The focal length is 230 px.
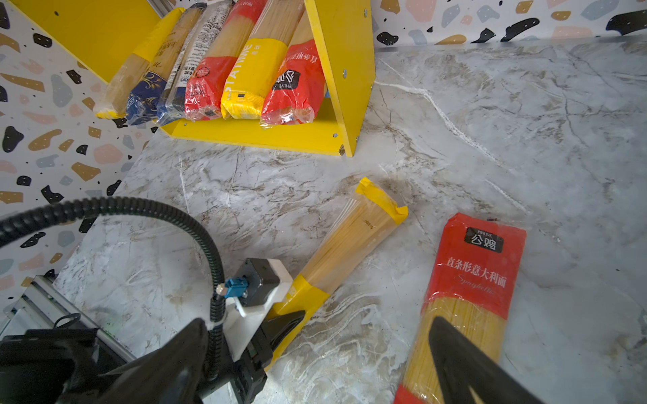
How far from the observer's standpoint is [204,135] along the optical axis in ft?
1.853

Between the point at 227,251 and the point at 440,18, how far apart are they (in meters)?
0.613

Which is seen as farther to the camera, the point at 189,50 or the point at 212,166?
the point at 212,166

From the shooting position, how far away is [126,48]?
49.0cm

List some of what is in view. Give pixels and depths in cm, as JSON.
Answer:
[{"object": "shelf", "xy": [343, 70], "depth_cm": 31.3}, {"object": "yellow-ended pasta pack", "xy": [350, 241], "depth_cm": 30.6}, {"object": "red pasta pack", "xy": [472, 280], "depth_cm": 26.7}]

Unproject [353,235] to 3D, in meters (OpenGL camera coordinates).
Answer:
(0.047, -0.046, -0.308)

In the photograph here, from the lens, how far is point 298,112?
27.9 centimetres

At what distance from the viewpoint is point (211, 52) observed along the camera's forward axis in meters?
0.354

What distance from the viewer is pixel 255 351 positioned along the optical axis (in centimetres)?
22.8

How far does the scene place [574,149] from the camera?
325 mm

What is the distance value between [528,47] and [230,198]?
0.627 m

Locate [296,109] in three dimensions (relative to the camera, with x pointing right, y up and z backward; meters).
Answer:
(-0.028, 0.102, -0.278)

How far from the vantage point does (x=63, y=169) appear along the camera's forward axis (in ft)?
1.831

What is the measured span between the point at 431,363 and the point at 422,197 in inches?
8.14

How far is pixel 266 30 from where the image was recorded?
0.358 m

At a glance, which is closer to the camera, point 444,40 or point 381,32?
point 444,40

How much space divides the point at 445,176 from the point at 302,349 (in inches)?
12.83

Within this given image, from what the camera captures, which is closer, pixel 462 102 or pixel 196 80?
pixel 196 80
